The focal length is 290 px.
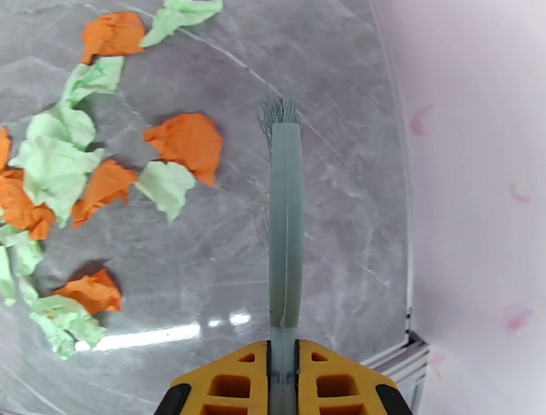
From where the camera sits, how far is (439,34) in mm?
311

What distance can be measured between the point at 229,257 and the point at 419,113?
34.9cm

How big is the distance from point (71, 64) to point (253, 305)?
13.18 inches

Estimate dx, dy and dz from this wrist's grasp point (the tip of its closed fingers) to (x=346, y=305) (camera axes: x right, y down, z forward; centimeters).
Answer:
(8.0, 7.2, 25.1)

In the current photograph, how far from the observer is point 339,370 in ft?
0.23

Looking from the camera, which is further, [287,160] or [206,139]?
[206,139]

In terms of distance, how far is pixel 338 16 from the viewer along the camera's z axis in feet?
1.05

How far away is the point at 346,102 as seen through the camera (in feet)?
1.07

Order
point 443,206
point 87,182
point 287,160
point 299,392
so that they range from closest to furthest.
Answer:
point 299,392 → point 287,160 → point 87,182 → point 443,206

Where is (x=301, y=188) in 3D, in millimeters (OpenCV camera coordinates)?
(6, -6, 82)

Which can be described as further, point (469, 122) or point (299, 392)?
point (469, 122)

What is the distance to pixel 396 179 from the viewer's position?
36.1 centimetres

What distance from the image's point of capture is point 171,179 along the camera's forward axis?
10.31 inches

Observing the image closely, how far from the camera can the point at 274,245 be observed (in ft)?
0.26

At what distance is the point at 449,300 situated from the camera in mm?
379

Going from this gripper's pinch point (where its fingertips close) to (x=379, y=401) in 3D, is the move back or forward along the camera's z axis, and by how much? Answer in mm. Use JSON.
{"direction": "back", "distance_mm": 35}

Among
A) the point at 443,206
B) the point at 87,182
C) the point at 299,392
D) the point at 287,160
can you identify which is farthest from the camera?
the point at 443,206

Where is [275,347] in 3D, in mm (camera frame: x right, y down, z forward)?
(-2, 41, 78)

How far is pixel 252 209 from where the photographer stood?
292mm

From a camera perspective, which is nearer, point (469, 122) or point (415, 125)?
point (469, 122)

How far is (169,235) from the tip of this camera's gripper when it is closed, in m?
0.21

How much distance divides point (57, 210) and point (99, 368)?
182 millimetres

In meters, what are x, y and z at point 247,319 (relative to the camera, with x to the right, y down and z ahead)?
(-0.036, 0.119, 0.296)

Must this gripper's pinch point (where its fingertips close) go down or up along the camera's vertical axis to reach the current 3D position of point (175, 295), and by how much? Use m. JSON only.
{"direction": "down", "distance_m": 0.039}

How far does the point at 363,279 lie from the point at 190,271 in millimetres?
210

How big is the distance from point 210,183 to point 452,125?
0.33m

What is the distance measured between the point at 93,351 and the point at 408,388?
1.656 ft
